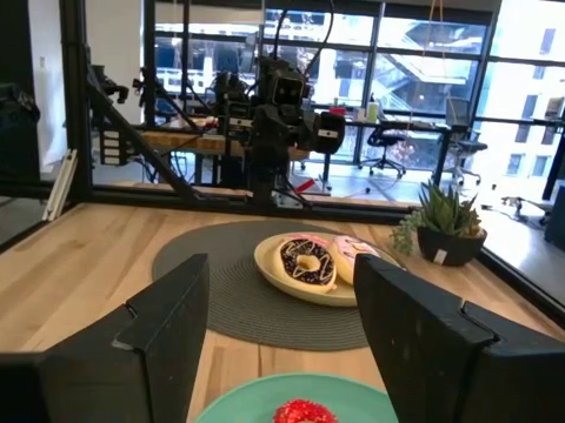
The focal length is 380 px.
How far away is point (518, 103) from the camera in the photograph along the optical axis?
13.816 ft

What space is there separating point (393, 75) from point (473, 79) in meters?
0.826

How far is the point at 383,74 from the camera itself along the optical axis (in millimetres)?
4154

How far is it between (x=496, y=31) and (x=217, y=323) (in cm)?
470.2

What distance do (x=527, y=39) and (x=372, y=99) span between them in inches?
64.23

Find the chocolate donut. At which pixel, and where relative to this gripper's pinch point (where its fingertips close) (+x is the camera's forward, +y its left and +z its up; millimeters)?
(308, 261), offset (368, -30, -44)

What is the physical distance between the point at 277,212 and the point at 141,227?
260 mm

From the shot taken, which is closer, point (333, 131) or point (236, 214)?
point (333, 131)

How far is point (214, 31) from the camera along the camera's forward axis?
11.317ft

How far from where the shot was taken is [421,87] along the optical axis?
4187mm

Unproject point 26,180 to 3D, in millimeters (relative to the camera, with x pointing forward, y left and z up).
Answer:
(700, 496, 60)

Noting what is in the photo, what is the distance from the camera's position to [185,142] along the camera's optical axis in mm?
1604

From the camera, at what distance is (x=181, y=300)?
7.5 cm

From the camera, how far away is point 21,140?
0.726 meters

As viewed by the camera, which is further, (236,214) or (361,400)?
(236,214)

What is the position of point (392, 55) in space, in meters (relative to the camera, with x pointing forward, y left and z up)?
(4.104, -1.147, 1.641)

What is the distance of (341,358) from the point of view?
0.376 m

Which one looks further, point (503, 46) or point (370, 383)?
point (503, 46)
